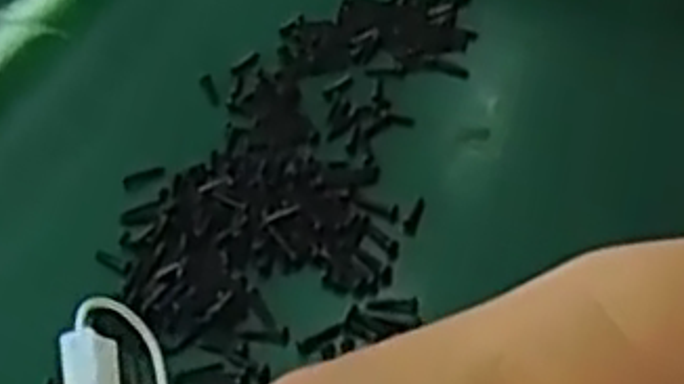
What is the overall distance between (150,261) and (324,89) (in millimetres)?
117

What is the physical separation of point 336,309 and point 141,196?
0.304ft

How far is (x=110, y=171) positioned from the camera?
48.2 cm

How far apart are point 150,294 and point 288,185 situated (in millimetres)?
68

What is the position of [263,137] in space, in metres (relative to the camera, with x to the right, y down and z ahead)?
(-0.030, -0.021, 0.495)

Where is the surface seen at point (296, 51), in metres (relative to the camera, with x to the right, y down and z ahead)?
(-0.019, -0.058, 0.543)

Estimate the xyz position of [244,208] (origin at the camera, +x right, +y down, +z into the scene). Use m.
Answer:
(-0.034, 0.006, 0.461)

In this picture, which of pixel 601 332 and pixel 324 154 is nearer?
pixel 601 332

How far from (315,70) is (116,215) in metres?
0.114

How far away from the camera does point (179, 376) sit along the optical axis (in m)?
0.408

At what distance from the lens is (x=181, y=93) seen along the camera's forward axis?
0.524 m

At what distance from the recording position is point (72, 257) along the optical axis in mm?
448

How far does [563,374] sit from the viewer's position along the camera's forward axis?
0.291 meters

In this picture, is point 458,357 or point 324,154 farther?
point 324,154

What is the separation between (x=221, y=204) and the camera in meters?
0.464

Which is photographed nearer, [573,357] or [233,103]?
[573,357]

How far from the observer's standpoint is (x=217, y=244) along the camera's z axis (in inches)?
17.65

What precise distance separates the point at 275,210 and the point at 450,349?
167 mm

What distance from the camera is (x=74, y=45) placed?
0.543m

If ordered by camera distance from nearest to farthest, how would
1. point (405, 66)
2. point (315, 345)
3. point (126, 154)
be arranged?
point (315, 345)
point (126, 154)
point (405, 66)

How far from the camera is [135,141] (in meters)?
0.493

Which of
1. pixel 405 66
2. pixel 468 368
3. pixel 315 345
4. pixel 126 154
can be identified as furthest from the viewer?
pixel 405 66
